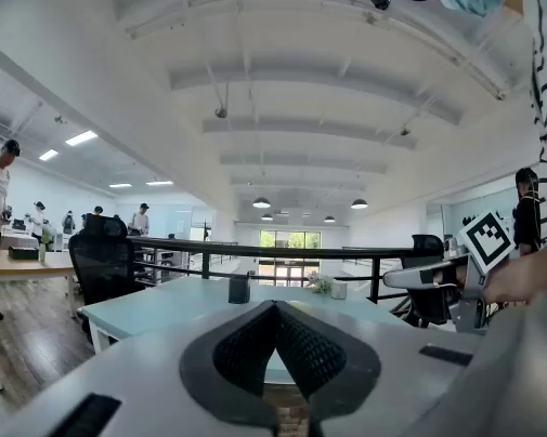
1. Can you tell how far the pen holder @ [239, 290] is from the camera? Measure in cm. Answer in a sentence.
Relative to the camera, the pen holder @ [239, 290] sits at a depth of 77.1 centimetres.
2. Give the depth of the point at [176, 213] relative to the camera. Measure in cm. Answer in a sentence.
The range from the camera to the point at [176, 213] is 554.1 centimetres.
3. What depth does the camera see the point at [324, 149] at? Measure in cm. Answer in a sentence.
Along the camera's viewing axis, the point at [324, 149] is 480.4 centimetres out.
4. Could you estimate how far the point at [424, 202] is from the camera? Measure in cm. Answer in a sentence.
The range from the camera to the point at [424, 202] is 406.9 centimetres.
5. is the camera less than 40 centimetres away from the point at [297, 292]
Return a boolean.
False
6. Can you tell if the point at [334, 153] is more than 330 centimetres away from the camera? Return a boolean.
True
